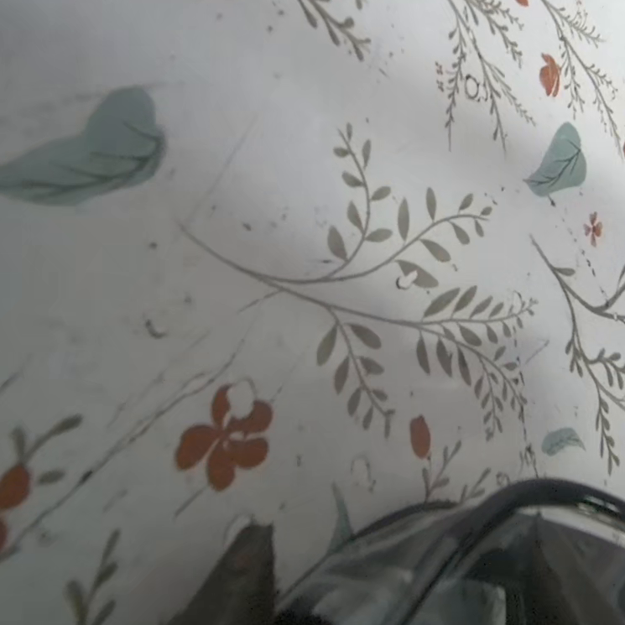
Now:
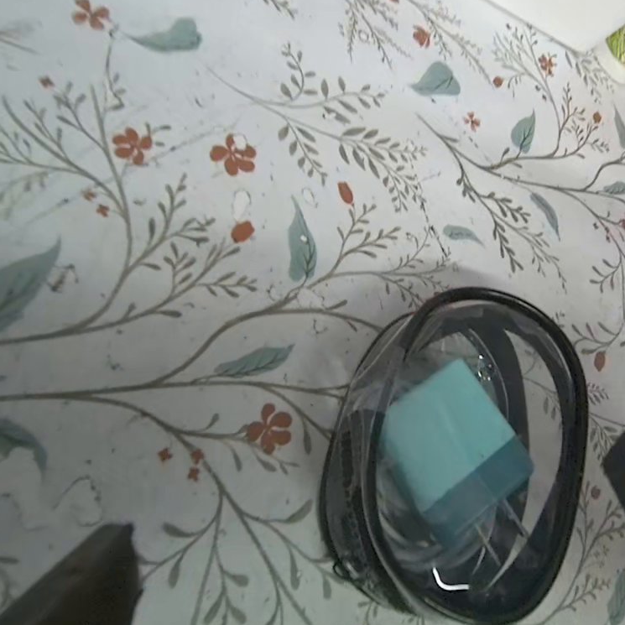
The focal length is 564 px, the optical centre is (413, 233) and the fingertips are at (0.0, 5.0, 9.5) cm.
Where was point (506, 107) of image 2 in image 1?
out of view
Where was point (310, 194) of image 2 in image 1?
[365, 465]
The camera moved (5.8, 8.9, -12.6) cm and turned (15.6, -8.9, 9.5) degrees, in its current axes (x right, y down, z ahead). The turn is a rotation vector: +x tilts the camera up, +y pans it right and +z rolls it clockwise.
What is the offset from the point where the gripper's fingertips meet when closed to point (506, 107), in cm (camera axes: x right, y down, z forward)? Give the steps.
Same point in image 1: out of view, so can't triangulate
Depth ~ 31.1 cm
Right of the camera ~ 5.1 cm
Down from the camera ~ -6.5 cm
From the fingertips = (right, down, depth) - fingertips = (5.1, -6.5, 31.1) - (0.0, 5.0, 9.5) = (5.1, -11.5, 21.6) cm
Between the fingers? no
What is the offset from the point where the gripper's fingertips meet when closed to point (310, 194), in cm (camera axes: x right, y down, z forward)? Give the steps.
Same point in image 1: (365, 465)
Lens distortion: small
With the camera's turn undone = (365, 465) rotated by (-15.6, 8.9, -9.5) degrees = (513, 672)
Disparity in y = 672 - 194 = 478 px
Pixels from centre = 672 - 233 = 439 px
Depth = (focal length * move down - pixels from centre * move ahead) / disparity = (564 * 8.9 - 439 * (-12.6)) / 478 = (5019.6 - (-5531.4)) / 478 = 10551 / 478 = 22.1 cm
Right of the camera = (x - centre x) * depth / focal length = (310 - 413) * 22.1 / 564 = -4.0 cm
Down from the camera = (y - centre y) * depth / focal length = (194 - 233) * 22.1 / 564 = -1.5 cm
From the fingertips = (right, down, depth) - fingertips = (-4.0, -1.5, 22.1) - (0.0, 5.0, 9.5) = (-4.0, -6.5, 12.6) cm
Between the fingers? no
